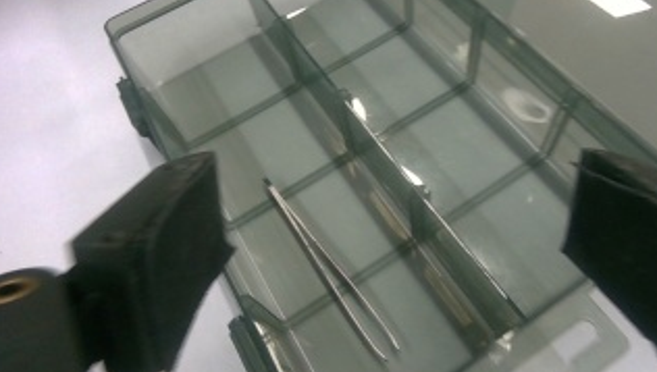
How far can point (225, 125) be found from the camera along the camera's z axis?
0.712ft

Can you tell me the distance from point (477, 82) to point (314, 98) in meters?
0.073

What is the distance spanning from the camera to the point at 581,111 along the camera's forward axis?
149 millimetres

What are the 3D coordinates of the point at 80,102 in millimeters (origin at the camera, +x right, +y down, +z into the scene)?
(-128, -43, 243)

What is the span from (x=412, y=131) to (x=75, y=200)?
15.6 centimetres

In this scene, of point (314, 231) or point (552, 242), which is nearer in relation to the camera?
point (552, 242)

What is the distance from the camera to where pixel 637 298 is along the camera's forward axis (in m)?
0.077

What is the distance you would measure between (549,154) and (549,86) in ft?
0.102

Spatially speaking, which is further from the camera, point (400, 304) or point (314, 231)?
point (314, 231)

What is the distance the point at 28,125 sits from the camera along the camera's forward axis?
24.2cm

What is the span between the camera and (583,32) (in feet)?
0.663

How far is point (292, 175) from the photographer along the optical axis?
197mm

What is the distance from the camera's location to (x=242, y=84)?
0.227m

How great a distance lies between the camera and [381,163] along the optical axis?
0.166 metres

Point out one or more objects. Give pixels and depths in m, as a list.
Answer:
- tweezers (325, 269): 0.175 m

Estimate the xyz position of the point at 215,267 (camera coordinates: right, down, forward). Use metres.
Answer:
(-0.023, 0.016, 0.093)

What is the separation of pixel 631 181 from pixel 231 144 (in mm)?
167

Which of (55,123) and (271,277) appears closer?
(271,277)
